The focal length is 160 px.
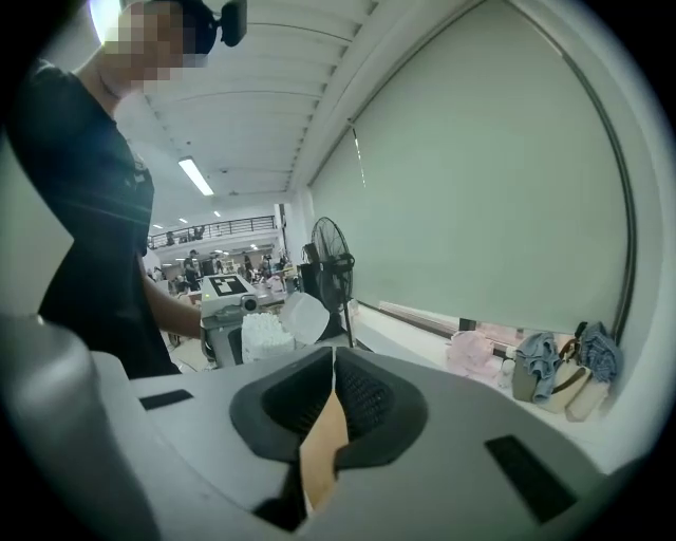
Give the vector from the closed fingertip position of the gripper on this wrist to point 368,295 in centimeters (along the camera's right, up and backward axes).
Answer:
(36.3, -24.6, -170.6)

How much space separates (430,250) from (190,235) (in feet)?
21.618

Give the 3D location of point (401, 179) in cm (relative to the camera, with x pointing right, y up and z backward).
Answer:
(50.6, 70.9, -110.3)

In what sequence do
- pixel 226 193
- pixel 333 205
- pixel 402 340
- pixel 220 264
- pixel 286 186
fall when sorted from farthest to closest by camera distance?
pixel 220 264 → pixel 286 186 → pixel 226 193 → pixel 333 205 → pixel 402 340

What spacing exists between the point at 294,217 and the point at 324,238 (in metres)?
2.595

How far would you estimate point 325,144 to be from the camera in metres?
1.806

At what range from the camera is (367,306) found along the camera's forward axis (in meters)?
2.019

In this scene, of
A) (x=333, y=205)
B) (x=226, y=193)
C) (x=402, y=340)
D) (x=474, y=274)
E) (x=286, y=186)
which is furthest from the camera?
(x=286, y=186)

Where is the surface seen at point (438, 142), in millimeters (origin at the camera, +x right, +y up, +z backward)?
(658, 826, -765)

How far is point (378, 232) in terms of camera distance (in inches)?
58.15

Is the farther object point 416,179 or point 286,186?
point 286,186

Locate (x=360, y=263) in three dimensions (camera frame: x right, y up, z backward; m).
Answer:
(0.273, 0.069, -1.846)

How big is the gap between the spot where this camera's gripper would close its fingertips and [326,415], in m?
0.757

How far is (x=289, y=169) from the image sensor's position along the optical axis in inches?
107.89

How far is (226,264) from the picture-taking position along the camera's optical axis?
4.693m

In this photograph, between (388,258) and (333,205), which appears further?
(333,205)

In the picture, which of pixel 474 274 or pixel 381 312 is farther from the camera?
pixel 381 312

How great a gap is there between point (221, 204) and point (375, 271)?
3.511 meters

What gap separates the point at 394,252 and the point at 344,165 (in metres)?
1.258

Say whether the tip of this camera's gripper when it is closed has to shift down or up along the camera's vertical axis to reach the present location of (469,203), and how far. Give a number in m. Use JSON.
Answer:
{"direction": "up", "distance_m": 0.435}

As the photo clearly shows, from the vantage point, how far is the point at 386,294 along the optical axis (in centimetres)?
152.4

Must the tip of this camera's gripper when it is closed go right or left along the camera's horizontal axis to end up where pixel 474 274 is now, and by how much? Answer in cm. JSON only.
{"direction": "right", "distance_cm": 81.9}

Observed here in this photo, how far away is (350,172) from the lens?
1687mm

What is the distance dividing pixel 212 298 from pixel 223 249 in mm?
5806

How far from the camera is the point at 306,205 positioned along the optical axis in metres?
2.944

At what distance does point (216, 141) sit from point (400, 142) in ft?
7.437

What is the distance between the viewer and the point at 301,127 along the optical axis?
1.742 m
